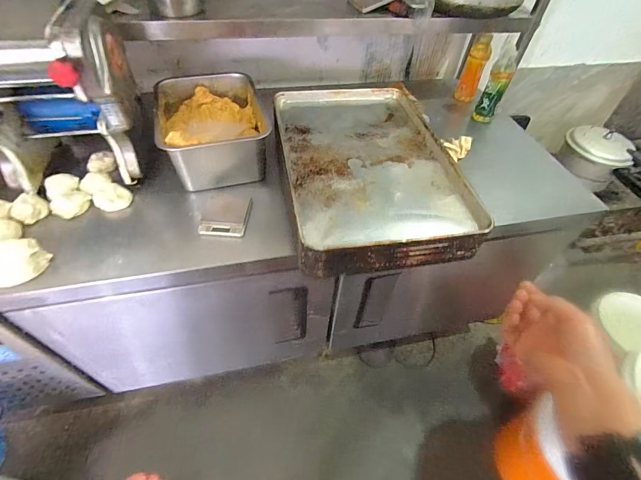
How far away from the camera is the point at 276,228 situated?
92.0 cm

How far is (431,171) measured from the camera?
0.818m

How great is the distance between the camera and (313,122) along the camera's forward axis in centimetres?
95.9

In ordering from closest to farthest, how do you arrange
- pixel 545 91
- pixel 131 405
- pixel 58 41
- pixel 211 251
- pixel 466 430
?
pixel 58 41 < pixel 211 251 < pixel 131 405 < pixel 466 430 < pixel 545 91

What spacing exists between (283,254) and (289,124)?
0.357 metres

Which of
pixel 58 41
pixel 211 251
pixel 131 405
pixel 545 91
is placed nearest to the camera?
pixel 58 41

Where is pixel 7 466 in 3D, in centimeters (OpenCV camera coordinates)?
(-104.4, 75.8, 111.5)

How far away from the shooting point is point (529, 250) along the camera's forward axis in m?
1.273

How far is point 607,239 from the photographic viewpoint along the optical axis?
5.477ft

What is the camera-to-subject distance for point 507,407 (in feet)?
4.285

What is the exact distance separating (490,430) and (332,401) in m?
0.622

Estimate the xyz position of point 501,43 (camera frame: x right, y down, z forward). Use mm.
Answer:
(722, -785, 1334)

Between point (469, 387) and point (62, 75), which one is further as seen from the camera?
point (469, 387)

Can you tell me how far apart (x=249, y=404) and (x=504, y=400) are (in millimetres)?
1001

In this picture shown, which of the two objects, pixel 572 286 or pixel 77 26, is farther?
pixel 572 286

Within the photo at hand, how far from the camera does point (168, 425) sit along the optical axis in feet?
3.883

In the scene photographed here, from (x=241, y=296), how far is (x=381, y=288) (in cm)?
61.6

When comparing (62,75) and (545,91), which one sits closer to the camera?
(62,75)

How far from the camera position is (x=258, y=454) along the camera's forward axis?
48.35 inches

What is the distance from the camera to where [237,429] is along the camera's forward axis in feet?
4.079

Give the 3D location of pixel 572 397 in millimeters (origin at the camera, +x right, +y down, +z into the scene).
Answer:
(244, 153, 325)

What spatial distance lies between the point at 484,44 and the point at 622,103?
119.9 cm

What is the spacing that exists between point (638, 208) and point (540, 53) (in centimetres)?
87.0
